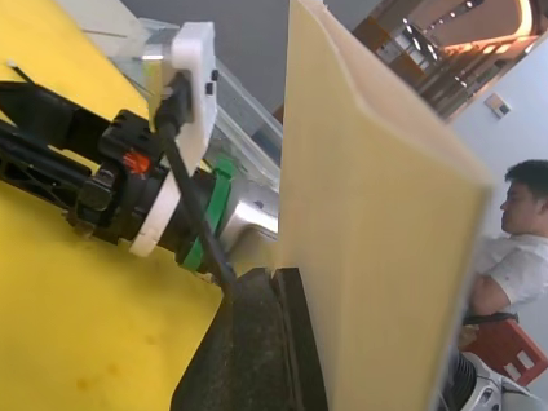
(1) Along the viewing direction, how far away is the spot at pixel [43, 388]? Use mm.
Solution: 184
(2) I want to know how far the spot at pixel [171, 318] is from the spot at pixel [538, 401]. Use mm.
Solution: 211
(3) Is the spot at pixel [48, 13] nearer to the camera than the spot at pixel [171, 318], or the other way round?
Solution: spot at pixel [171, 318]
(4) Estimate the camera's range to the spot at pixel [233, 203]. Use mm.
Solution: 253
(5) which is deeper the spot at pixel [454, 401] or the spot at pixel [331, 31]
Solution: spot at pixel [454, 401]
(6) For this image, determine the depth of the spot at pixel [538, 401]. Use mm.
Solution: 289
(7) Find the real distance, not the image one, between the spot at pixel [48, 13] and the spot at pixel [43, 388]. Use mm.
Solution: 347
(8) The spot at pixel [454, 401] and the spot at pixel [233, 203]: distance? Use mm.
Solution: 158
